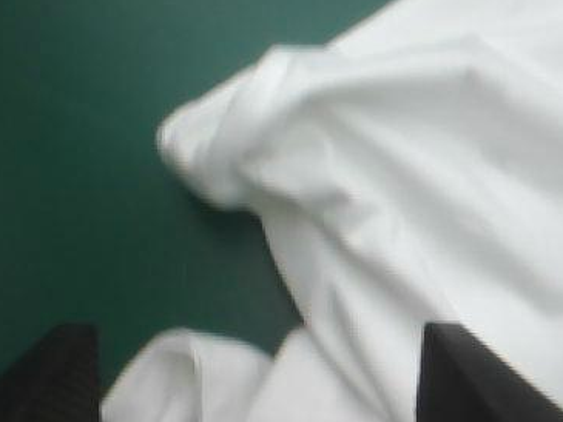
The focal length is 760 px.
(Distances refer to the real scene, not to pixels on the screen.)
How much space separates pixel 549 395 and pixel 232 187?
0.420 ft

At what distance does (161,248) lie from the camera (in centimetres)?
28.2

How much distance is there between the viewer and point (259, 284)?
0.912ft

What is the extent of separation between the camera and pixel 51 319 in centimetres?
27.8

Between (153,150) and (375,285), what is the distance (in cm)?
9.8

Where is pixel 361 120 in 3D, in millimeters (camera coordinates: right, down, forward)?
(30, -34, 283)

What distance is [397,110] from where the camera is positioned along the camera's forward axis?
286mm

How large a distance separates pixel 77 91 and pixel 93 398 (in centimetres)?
20.5

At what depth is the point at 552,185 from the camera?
0.909 ft

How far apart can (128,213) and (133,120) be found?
0.122ft

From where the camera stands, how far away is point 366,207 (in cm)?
28.0

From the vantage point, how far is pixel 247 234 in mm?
282

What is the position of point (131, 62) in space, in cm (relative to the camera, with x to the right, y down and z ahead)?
(-6.0, -6.0, 30.1)

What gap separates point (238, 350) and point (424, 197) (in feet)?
0.285

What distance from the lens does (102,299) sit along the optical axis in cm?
27.9

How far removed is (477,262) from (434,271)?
0.049 feet

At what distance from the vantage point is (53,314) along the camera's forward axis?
27.9 cm

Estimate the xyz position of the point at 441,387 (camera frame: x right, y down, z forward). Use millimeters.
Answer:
(22, 24, 108)
